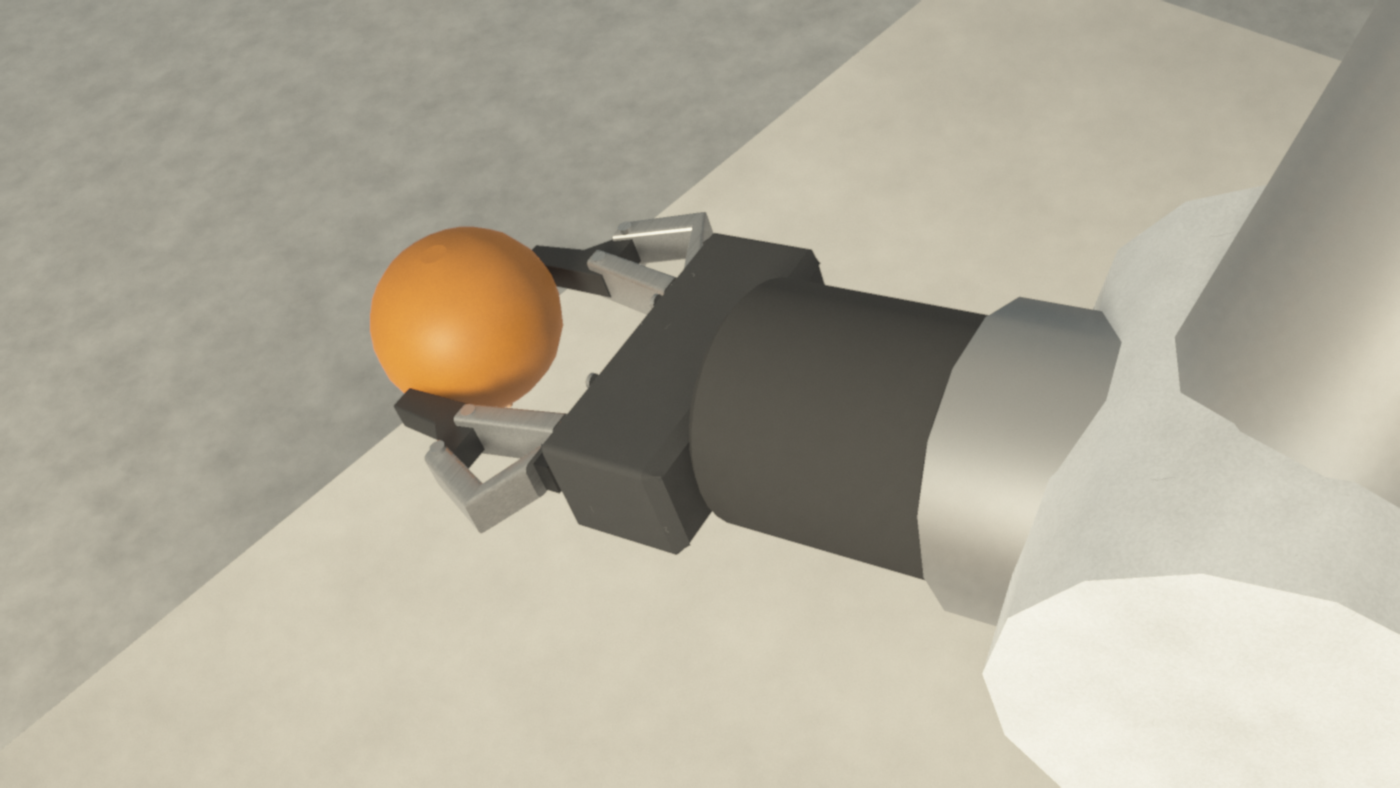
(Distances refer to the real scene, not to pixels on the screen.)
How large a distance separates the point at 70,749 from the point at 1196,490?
2.017 feet

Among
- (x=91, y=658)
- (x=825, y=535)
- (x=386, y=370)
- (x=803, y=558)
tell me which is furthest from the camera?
(x=91, y=658)

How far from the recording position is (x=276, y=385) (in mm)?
2223

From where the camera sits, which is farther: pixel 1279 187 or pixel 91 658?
pixel 91 658

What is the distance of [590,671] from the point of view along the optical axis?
756mm

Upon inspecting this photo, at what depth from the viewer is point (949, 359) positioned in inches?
15.32

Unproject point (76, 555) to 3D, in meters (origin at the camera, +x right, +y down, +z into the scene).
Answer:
(-0.793, 0.205, 2.060)

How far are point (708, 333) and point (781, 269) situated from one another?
0.099ft

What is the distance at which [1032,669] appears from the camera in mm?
346

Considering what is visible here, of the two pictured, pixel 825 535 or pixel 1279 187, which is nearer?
pixel 1279 187

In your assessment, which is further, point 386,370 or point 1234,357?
point 386,370

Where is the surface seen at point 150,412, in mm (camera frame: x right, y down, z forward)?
(-753, 25, 2220)

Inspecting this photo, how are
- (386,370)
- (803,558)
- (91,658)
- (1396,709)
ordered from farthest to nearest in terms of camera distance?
(91,658) → (803,558) → (386,370) → (1396,709)

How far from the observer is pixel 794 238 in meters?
0.941

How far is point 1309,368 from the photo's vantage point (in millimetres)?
309

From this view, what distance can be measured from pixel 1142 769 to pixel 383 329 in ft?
0.830

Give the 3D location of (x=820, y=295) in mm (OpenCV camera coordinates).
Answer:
(32, -26, 424)

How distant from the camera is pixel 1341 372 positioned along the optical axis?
0.305 metres

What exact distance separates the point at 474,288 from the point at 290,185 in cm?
214.6

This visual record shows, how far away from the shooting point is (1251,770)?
344mm

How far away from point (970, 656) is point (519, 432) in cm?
34.1

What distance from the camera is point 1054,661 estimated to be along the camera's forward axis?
1.118 feet

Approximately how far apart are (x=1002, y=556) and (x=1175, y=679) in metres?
0.053
